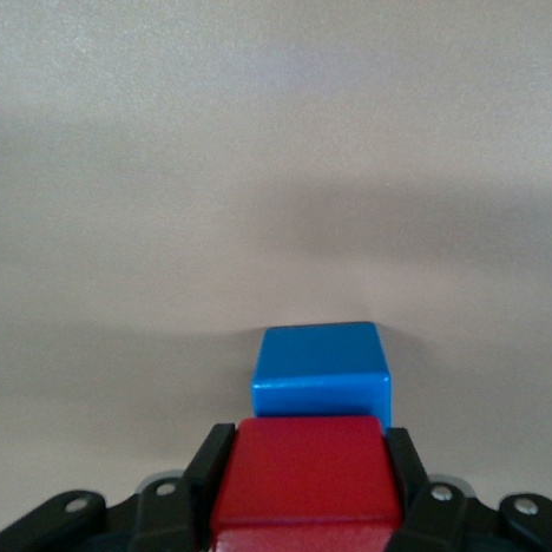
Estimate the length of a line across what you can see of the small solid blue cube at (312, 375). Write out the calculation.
True size ≈ 4.8 cm
Edge pixels: (254, 375), (389, 375)
Size in the image = 389 − 254 = 135 px
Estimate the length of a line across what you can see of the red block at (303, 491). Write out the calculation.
True size ≈ 4.8 cm
Edge pixels: (221, 491), (395, 491)
Size in the image = 395 − 221 = 174 px
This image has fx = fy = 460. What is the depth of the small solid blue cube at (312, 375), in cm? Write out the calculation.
Distance = focal length × true size / size in the image = 460 × 4.8 / 135 = 16.4 cm
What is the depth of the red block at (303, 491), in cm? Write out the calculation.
Distance = focal length × true size / size in the image = 460 × 4.8 / 174 = 12.7 cm
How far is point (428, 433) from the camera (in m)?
0.221
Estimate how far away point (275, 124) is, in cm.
17.5
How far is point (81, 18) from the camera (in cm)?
16.1
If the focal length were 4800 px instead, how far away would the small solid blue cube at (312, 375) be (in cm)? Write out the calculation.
Distance = focal length × true size / size in the image = 4800 × 4.8 / 135 = 170.7 cm
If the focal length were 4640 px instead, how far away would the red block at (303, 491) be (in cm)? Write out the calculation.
Distance = focal length × true size / size in the image = 4640 × 4.8 / 174 = 128.0 cm
